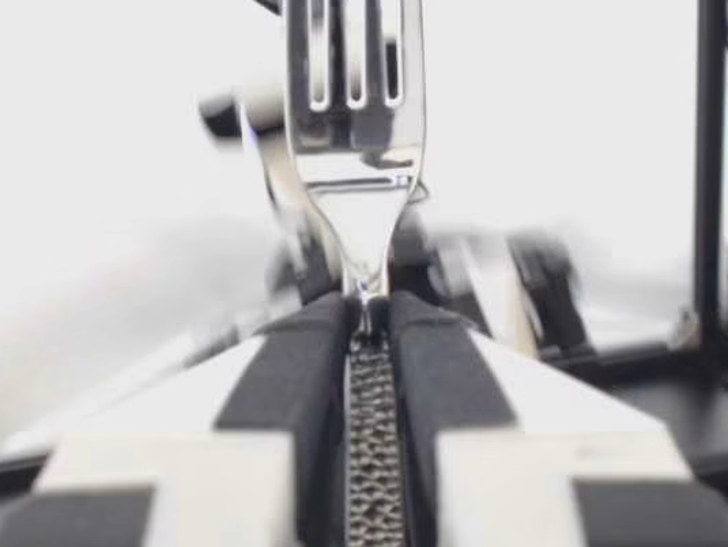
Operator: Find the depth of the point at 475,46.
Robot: It's about 73.0 cm away.
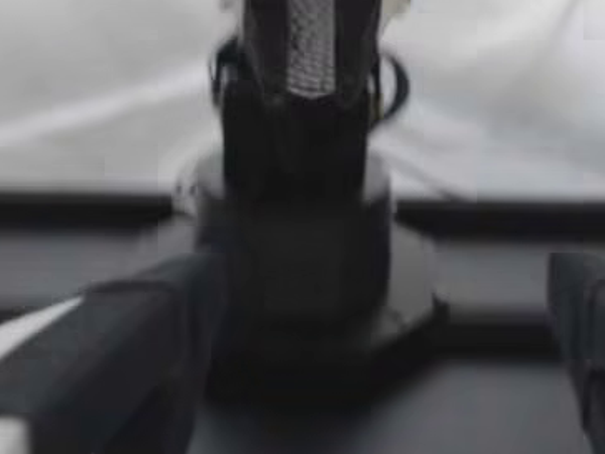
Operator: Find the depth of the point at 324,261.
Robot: It's about 60.5 cm away.
